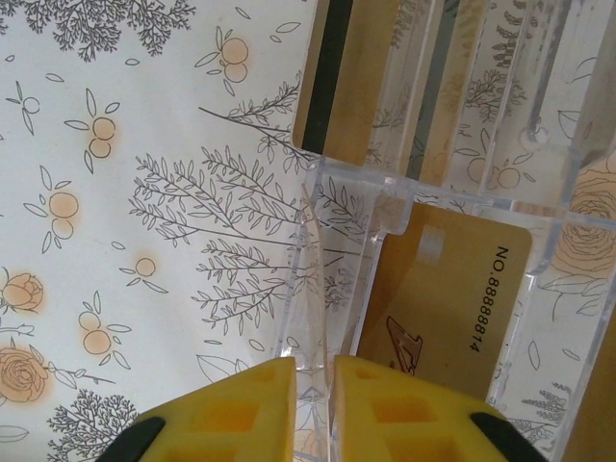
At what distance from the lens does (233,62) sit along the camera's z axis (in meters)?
0.144

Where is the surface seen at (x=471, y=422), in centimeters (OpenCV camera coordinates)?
(2.6, 3.1, 6.0)

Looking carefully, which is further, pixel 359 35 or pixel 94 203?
pixel 94 203

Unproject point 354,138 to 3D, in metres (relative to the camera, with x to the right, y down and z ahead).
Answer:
(0.015, -0.031, 0.127)

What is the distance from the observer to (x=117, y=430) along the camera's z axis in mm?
170

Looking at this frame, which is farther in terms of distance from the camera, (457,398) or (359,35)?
(359,35)

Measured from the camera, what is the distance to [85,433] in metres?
0.172

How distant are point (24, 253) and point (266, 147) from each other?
115 millimetres

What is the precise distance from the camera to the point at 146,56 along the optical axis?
145 millimetres

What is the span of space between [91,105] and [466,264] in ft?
0.494

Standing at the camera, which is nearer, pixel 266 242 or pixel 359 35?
pixel 359 35

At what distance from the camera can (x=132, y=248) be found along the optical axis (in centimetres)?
15.7

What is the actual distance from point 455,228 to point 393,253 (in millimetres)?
23

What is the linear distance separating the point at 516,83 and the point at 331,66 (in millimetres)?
79

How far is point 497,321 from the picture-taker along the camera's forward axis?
0.082 m

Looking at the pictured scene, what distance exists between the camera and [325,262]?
0.152m

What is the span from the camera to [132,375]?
16.6 cm
